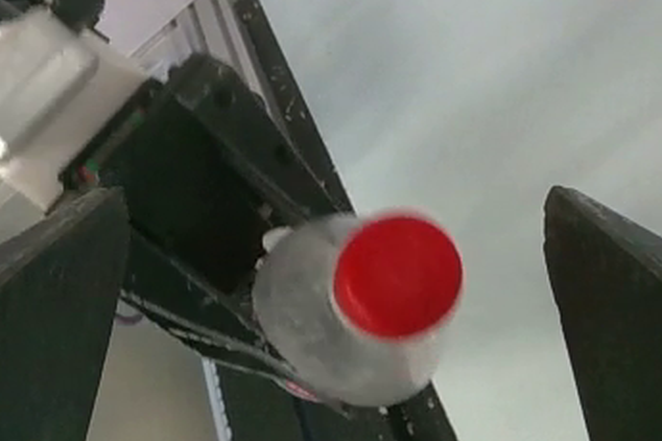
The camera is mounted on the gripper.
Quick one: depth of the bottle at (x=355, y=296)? 18.1 cm.
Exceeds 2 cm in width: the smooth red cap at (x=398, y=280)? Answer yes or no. Yes.
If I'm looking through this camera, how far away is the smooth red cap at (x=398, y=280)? 18.2 cm.
